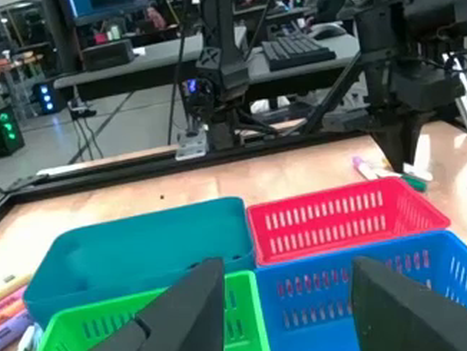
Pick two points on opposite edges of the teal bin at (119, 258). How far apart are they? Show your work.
Actual span ~ 20.2 cm
Opposite edges: (27, 286), (247, 225)
Span in pixels = sqrt((247 - 27)**2 + (286 - 225)**2) = 228 px
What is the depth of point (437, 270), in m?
0.350
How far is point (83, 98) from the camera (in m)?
1.120
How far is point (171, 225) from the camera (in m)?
0.456
